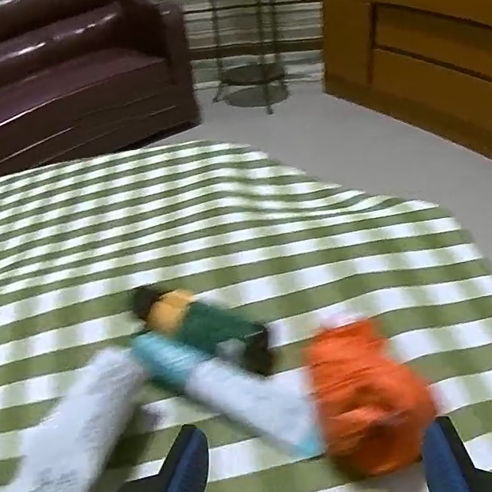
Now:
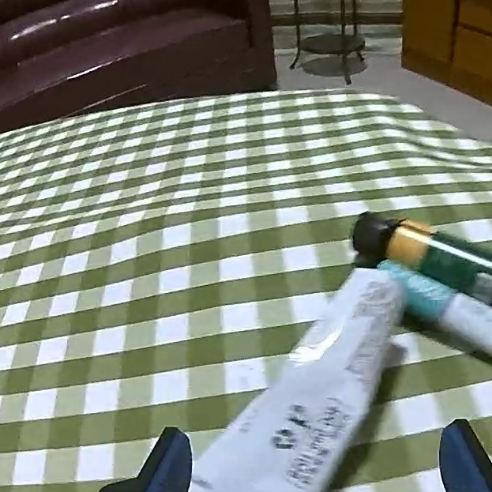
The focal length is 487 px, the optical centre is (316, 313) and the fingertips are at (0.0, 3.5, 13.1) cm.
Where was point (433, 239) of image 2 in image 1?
[189, 308]
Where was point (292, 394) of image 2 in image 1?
[40, 461]
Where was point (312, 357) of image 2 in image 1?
[54, 429]
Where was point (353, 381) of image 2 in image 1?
[83, 450]
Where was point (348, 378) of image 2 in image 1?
[80, 447]
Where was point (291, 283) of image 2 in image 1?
[79, 357]
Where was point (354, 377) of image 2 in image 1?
[85, 446]
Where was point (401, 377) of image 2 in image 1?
[151, 441]
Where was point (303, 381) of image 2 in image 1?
[47, 450]
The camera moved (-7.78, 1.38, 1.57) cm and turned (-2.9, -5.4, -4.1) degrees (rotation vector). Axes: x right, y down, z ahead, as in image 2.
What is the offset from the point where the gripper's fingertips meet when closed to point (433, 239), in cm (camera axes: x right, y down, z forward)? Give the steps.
Match in image 1: (189, 308)
Lens distortion: small
Without the rotation = (189, 308) rotated by (2.9, 5.4, 4.1) degrees = (238, 276)
Parallax in x = 238 - 433 = -195 px
Pixels from centre = 238 - 316 = -78 px
Depth = (focal length * move right - pixels from centre * move ahead) / parallax = (487 * (-7.78) - (-78) * 1.57) / (-195) = (-3788.86 - (-122.46)) / (-195) = -3666.4 / (-195) = 18.8 cm
Right of the camera ≈ 4.7 cm
Down from the camera ≈ -2.9 cm
Offset = (right, down, depth) - fingertips = (4.7, -2.9, 18.8) - (0.0, 3.5, 13.1) = (4.7, -6.4, 5.7) cm
Between the fingers? no
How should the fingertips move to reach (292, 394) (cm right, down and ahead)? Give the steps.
Match in image 1: (40, 461)
Lens distortion: too large to triangulate
Estimated depth ≈ 13.9 cm
Right of the camera = (x - centre x) * depth / focal length = (292 - 316) * 13.9 / 487 = -0.7 cm
Down from the camera = (y - centre y) * depth / focal length = (394 - 313) * 13.9 / 487 = 2.3 cm
Offset = (right, down, depth) - fingertips = (-0.7, 2.3, 13.9) - (0.0, 3.5, 13.1) = (-0.7, -1.2, 0.8) cm
Between the fingers? maybe
